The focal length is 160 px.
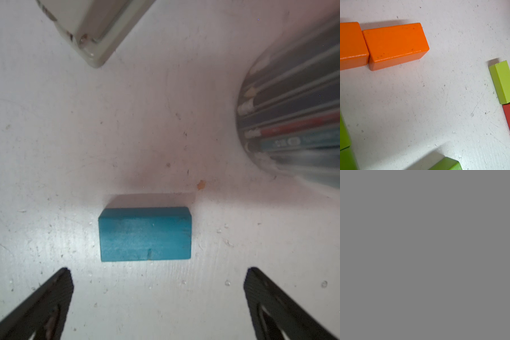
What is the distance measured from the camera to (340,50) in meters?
0.14

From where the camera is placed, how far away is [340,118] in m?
0.13

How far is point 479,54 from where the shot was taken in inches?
9.15

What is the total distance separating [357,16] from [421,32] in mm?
67

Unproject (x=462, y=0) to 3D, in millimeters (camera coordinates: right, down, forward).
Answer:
(58, -119, 237)

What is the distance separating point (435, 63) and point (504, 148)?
15.7 centimetres

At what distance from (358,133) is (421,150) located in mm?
66

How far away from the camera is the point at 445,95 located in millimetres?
196

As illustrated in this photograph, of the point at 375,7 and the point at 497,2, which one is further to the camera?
the point at 497,2

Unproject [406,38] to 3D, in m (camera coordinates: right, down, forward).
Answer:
(-0.017, -0.042, 0.158)

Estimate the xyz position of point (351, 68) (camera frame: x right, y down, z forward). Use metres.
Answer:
(-0.067, -0.014, 0.159)

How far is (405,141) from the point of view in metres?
0.17

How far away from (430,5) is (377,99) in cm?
13.3

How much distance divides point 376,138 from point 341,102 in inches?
1.72

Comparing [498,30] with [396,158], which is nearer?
[396,158]

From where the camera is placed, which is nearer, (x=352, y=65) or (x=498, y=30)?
(x=352, y=65)

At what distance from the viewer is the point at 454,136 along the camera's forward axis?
0.19 m

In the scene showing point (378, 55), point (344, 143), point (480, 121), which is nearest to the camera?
point (344, 143)

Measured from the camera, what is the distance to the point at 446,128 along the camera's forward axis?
188mm

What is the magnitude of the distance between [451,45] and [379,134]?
136 millimetres

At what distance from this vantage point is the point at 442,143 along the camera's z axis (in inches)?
7.17

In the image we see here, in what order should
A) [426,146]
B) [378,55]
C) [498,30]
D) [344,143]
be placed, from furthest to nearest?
[498,30] → [426,146] → [378,55] → [344,143]

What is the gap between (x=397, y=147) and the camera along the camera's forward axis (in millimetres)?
163
